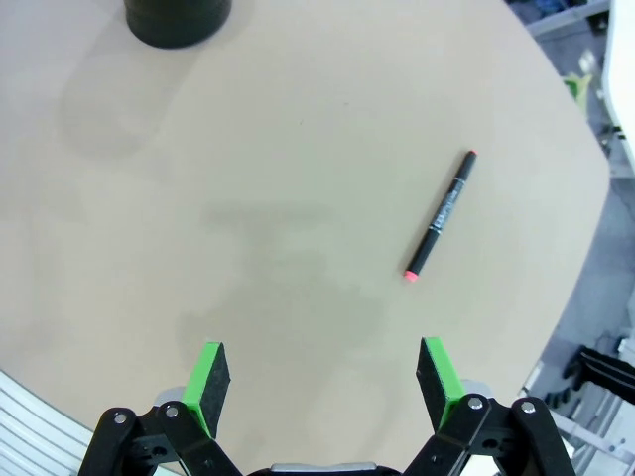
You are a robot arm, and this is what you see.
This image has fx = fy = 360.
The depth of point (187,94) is 0.23 metres.
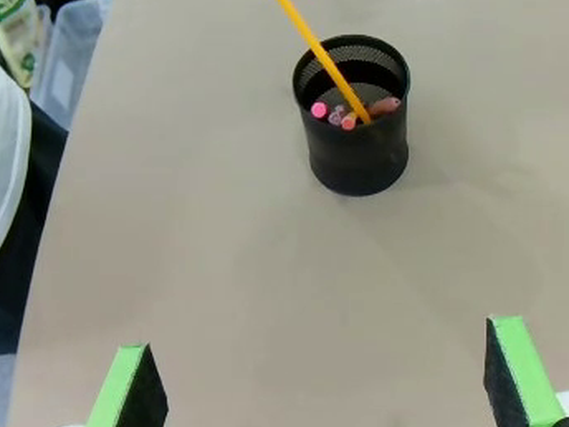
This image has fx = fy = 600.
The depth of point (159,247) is 0.49 metres.
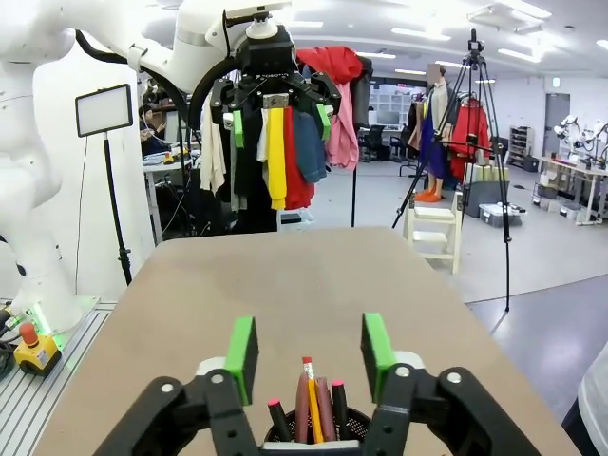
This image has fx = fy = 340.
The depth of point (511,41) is 4.39 metres.
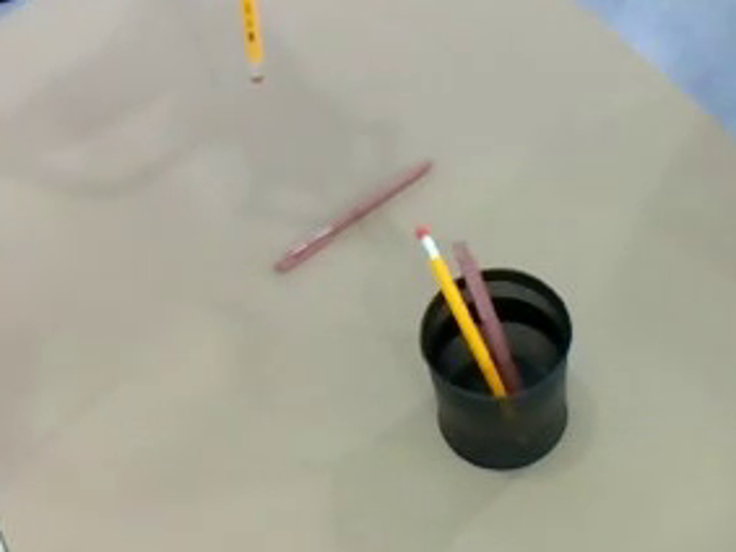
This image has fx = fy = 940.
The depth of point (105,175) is 0.77 metres.
